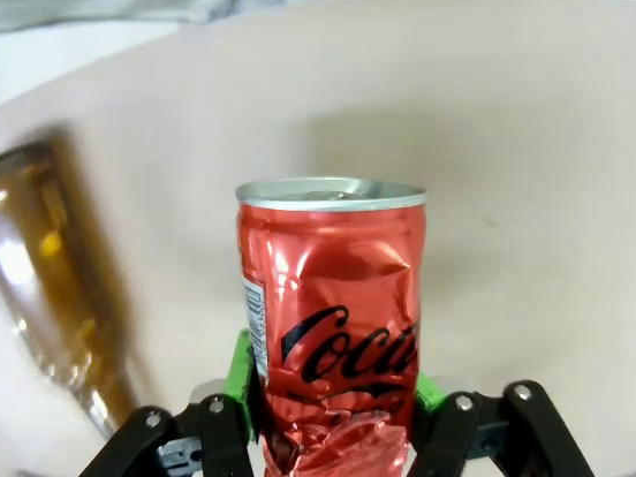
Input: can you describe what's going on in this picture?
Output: a gripper with black and green fingers is holding a crumpled red coca-cola can. a brown glass bottle lies off to the left on a pale surface, and there's some greyish fabric at the top left edge.
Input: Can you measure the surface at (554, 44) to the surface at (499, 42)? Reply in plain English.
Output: Estimated: 0.9 in.
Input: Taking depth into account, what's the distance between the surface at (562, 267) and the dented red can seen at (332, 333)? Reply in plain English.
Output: 4.7 in
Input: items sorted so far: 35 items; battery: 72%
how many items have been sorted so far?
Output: 35 items
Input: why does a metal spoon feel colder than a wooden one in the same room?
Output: metal conducts heat away from your hand faster than wood does.
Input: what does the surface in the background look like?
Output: a plain, pale beige surface
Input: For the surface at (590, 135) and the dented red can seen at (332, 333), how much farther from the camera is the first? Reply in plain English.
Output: Depth difference is 1.7 in.
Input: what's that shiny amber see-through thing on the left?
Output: it's a brown glass bottle.
